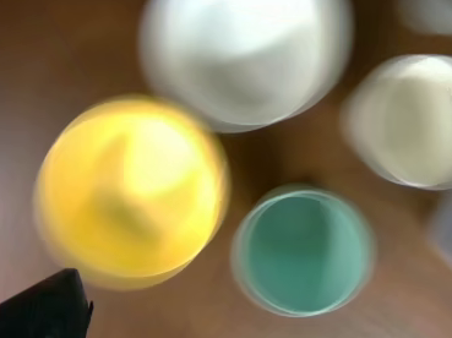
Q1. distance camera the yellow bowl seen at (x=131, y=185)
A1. About 12.1 inches

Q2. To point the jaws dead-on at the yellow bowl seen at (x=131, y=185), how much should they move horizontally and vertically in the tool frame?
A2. 4.6 inches left / 3.5 inches down

